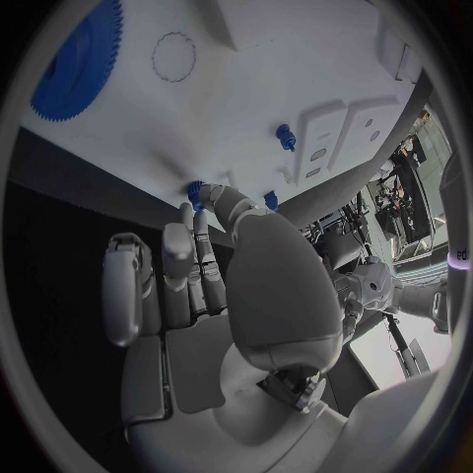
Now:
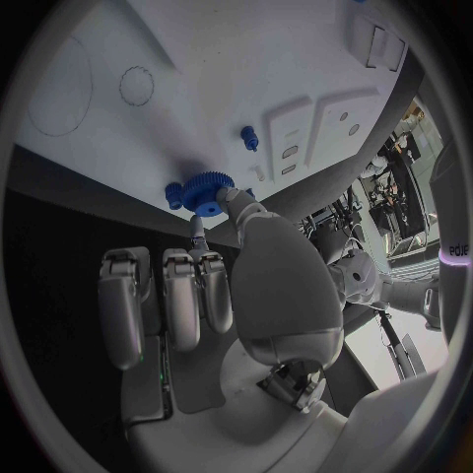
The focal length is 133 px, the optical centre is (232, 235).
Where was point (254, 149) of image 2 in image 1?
[292, 149]
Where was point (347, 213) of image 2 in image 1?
[356, 217]
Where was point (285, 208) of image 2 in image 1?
[299, 212]
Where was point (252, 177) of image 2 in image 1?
[279, 179]
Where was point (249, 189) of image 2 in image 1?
[272, 191]
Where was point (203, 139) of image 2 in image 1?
[238, 133]
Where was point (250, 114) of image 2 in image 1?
[289, 113]
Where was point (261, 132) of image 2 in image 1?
[296, 132]
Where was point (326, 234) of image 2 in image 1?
[333, 238]
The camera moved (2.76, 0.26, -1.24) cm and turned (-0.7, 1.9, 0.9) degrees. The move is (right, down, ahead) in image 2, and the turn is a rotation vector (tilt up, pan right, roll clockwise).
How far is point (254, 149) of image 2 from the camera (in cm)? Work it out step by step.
Match in image 1: (292, 149)
Lens distortion: too large to triangulate
Estimated depth: about 11.5 cm
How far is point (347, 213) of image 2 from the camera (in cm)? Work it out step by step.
Match in image 1: (356, 217)
Lens distortion: too large to triangulate
Estimated depth: about 62.9 cm
